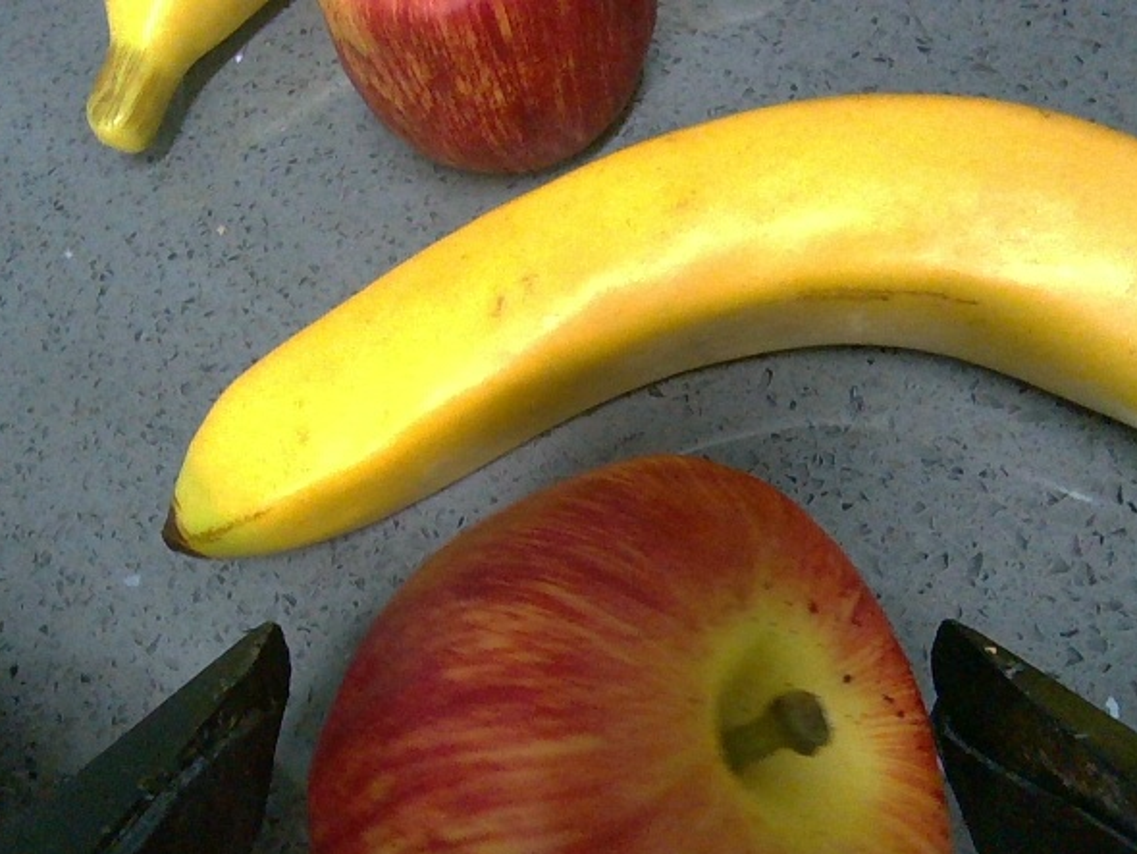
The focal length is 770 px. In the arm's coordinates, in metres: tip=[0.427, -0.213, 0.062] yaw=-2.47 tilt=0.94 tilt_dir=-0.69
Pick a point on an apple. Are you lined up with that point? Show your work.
Apple: at (633, 704)
Spot straight below the gripper: (594, 635)
Offset right in the image ~ 0.008 m
Offset up in the image ~ -0.011 m
Image right, in the arm's axes = (cos(yaw), sin(yaw)) = (cos(-2.47), sin(-2.47)) = (-0.783, -0.622)
Image up, in the arm's axes = (-sin(yaw), cos(yaw)) = (0.622, -0.783)
Move = offset right * image right + offset up * image up = 0.008 * (-0.783, -0.622) + (-0.011) * (0.622, -0.783) = (-0.013, 0.004) m
Target = tip + move = (0.427, -0.213) + (-0.013, 0.004) = (0.414, -0.209) m
Distance to move = sqrt((-0.013)**2 + 0.004**2) = 0.014 m
Lined up (within 0.02 m)? 0.014 < 0.02, so yes
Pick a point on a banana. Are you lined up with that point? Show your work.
Banana: at (966, 230)
Spot straight below the gripper: (594, 635)
Offset right in the image ~ 0.055 m
Offset up in the image ~ 0.057 m
Image right, in the arm's axes = (cos(yaw), sin(yaw)) = (cos(-2.47), sin(-2.47)) = (-0.783, -0.622)
Image up, in the arm's axes = (-sin(yaw), cos(yaw)) = (0.622, -0.783)
Move = offset right * image right + offset up * image up = 0.055 * (-0.783, -0.622) + 0.057 * (0.622, -0.783) = (-0.008, -0.079) m
Target = tip + move = (0.427, -0.213) + (-0.008, -0.079) = (0.419, -0.292) m
Distance to move = sqrt((-0.008)**2 + (-0.079)**2) = 0.079 m
Lined up (within 0.02 m)? 0.079 >= 0.02, so no
